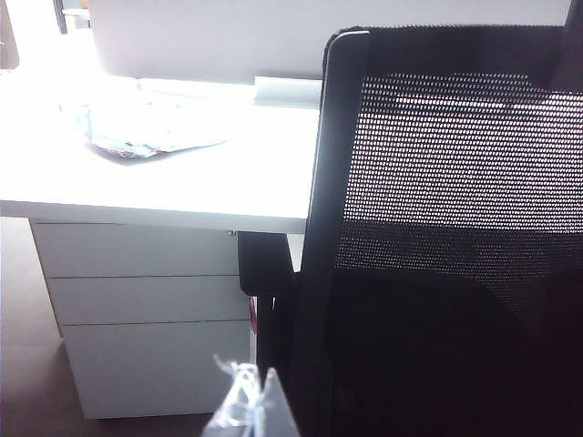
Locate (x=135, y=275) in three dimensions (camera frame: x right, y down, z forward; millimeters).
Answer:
(-342, 117, 867)

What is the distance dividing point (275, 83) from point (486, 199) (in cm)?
75.0

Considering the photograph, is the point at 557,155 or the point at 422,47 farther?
the point at 557,155

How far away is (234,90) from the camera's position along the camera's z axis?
3.559 ft

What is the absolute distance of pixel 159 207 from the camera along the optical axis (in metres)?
0.527

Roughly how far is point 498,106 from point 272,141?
491mm

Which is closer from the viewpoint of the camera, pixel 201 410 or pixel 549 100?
pixel 549 100

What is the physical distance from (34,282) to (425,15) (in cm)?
163.4

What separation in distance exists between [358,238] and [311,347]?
0.164 meters

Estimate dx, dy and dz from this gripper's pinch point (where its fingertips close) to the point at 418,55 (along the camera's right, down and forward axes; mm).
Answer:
(101, -164, 224)

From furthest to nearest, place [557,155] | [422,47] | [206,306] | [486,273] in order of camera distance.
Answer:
[206,306] > [486,273] > [557,155] > [422,47]

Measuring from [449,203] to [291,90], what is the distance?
73.1 cm

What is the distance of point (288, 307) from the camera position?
22.95 inches

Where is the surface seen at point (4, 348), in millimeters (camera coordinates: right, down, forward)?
(-942, 411, 1320)

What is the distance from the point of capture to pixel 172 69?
1.106 m

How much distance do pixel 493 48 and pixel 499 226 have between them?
0.623 ft

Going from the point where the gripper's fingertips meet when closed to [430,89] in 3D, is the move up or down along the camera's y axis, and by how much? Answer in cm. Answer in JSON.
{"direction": "up", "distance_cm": 14.4}

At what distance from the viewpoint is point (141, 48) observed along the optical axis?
1081 mm

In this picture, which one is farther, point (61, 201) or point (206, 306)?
point (206, 306)

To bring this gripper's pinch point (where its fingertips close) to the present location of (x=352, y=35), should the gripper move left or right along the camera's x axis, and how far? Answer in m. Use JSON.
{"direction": "right", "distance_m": 0.050}

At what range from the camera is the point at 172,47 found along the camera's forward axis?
107.7 centimetres

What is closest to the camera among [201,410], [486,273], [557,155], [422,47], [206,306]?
[422,47]

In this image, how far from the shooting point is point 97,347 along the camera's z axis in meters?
0.970

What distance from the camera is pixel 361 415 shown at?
1.916 feet

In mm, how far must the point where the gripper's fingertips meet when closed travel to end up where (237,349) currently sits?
930

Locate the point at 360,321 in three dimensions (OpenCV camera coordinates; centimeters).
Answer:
(7.3, 12.3, 49.8)

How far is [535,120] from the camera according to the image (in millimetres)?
357
